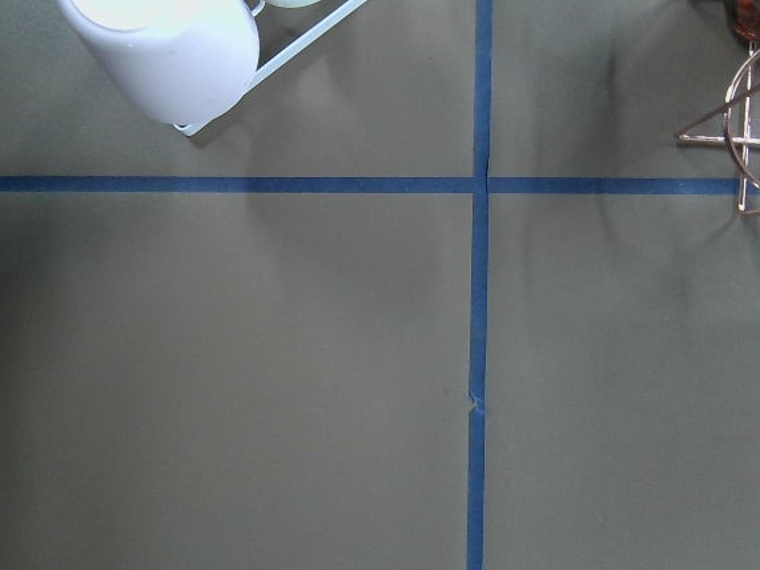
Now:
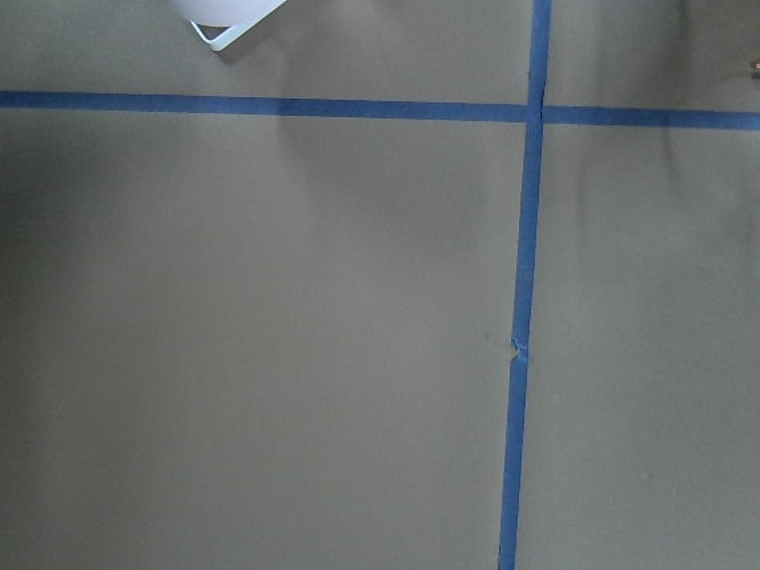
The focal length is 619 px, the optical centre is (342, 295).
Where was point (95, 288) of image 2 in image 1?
[80, 355]
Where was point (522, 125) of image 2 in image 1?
[469, 196]
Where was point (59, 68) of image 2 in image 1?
[45, 154]
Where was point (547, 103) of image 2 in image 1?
[491, 175]
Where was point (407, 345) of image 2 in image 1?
[372, 401]
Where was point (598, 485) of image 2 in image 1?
[556, 528]
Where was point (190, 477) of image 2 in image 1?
[172, 532]
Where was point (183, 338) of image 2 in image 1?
[162, 400]
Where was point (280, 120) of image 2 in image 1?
[248, 197]
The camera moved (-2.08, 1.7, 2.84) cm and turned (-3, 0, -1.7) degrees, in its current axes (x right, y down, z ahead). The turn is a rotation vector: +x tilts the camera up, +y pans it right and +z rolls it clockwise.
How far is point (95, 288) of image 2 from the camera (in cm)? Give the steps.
In image 1: (80, 355)
Lens distortion: small
Without the rotation = (80, 355) rotated by (3, 0, 1.7) degrees = (80, 315)
Parallax in y = 315 − 288 = 27 px
Pixels from centre = 315 − 295 = 20 px
Depth = (focal length × move down − pixels from centre × move ahead) ÷ parallax = (619 × 1.7 − 20 × 2.84) ÷ 27 = (1052.3 − 56.8) ÷ 27 = 995.5 ÷ 27 = 36.9 cm
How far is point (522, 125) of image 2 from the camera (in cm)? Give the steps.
In image 1: (469, 196)
Lens distortion: small
Without the rotation = (469, 196) rotated by (3, 0, 1.7) degrees = (474, 166)
Parallax in x = 474 − 522 = -48 px
Pixels from centre = 474 − 342 = 132 px
Depth = (focal length × move right − pixels from centre × move ahead) ÷ parallax = (619 × (-2.08) − 132 × 2.84) ÷ (-48) = (-1287.52 − 374.88) ÷ (-48) = -1662.4 ÷ (-48) = 34.6 cm
